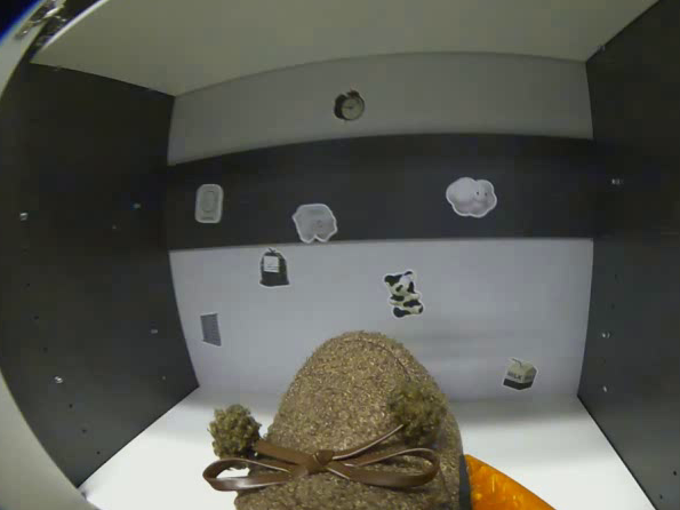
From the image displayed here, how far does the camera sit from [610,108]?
0.808 ft

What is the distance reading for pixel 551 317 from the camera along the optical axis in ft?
1.149

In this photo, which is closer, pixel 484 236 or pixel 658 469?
pixel 658 469

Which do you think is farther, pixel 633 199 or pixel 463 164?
pixel 463 164

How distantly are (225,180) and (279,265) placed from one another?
13.3 centimetres

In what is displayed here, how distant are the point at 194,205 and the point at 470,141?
0.329 metres

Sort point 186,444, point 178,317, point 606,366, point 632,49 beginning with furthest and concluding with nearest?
1. point 178,317
2. point 186,444
3. point 606,366
4. point 632,49

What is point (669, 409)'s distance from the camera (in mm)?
155

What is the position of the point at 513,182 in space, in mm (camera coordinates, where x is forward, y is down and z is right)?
(340, -89, 174)

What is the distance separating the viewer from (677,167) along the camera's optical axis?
15.8cm

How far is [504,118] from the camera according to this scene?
1.083 ft

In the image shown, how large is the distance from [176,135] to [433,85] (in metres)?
0.321

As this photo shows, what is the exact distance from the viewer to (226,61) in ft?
1.087

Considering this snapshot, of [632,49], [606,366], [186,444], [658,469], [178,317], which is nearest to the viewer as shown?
[658,469]

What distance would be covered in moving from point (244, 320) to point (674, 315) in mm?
440

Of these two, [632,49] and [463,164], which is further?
[463,164]

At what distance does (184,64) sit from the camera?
31.7 centimetres

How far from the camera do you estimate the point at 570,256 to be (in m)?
0.335

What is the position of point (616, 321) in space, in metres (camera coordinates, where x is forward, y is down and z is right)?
(0.263, 0.069, 0.254)

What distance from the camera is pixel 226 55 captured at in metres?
0.316

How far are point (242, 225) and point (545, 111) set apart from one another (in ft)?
1.193

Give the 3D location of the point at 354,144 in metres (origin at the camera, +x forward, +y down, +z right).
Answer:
(0.373, -0.132, 0.010)

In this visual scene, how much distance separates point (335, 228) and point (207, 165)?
187mm
